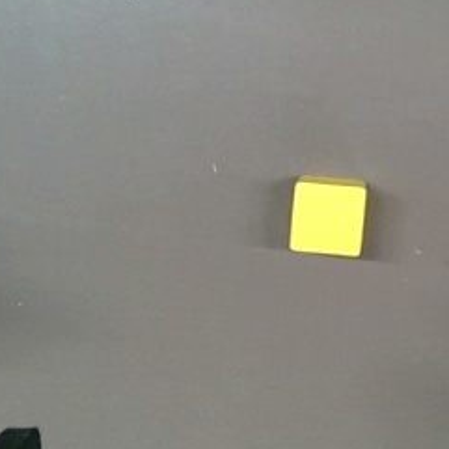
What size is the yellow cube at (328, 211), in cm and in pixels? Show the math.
True span ≈ 5.4 cm
Endpoints: (325, 254), (331, 178)
Apparent span = sqrt((331 - 325)^2 + (254 - 178)^2) = 76 px
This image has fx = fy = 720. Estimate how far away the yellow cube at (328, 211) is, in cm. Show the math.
Distance from the camera = focal length * true span / apparent span = 720 * 5.4 / 76 = 51.2 cm
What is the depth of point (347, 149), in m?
0.544
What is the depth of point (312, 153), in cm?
54.6
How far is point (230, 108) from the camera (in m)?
0.546
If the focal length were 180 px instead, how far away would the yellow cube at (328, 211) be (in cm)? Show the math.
Distance from the camera = focal length * true span / apparent span = 180 * 5.4 / 76 = 12.8 cm
